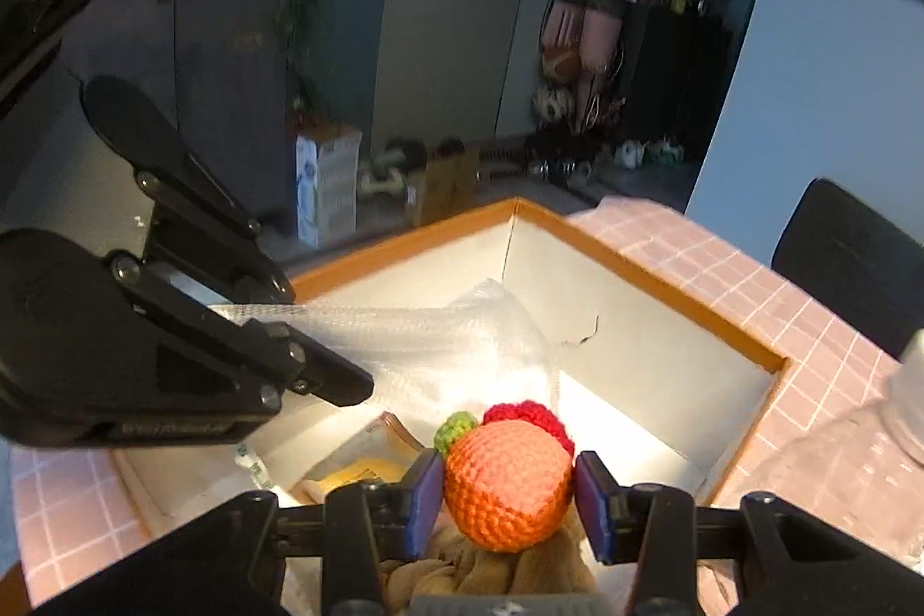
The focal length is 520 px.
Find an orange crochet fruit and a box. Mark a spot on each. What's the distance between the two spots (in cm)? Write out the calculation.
Orange crochet fruit: pixel (509, 473), depth ≈ 12.4 cm
Box: pixel (328, 153), depth ≈ 158.9 cm
Gap in the image plane ≈ 89.6 cm
Depth gap = 158.9 - 12.4 = 146.5 cm
Straight-line distance = sqrt(gap in the image plane^2 + depth gap^2) = sqrt(89.6^2 + 146.5^2) = 171.7 cm
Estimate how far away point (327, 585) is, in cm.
6.2
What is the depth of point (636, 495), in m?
0.098
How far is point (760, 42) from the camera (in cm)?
153.9
